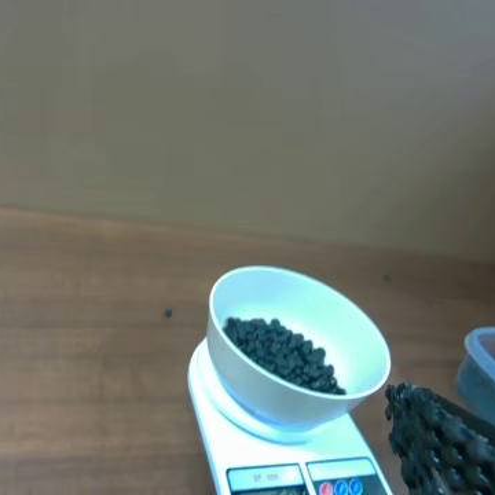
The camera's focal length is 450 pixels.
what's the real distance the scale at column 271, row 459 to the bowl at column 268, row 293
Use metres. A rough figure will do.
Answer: Straight line: 0.16 metres.
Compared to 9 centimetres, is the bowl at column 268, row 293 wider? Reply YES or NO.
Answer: YES
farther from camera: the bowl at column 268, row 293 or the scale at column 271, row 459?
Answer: The bowl is further away.
